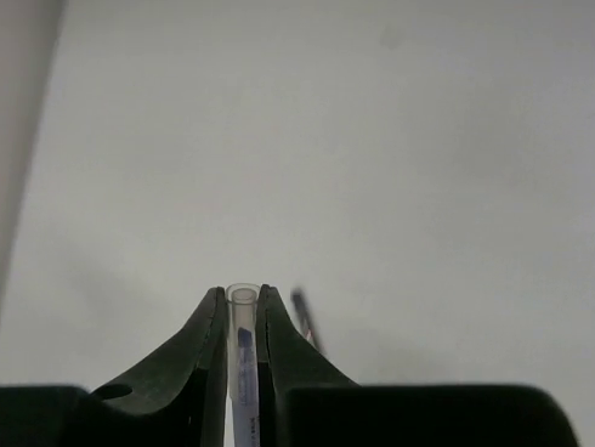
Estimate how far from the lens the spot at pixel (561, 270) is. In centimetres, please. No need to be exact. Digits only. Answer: 28
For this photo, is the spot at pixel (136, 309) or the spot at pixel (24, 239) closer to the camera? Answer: spot at pixel (136, 309)
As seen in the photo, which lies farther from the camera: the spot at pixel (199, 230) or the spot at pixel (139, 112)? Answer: spot at pixel (139, 112)
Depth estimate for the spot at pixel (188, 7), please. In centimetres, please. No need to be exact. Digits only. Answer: 48
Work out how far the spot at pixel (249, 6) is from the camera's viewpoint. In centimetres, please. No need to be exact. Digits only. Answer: 43
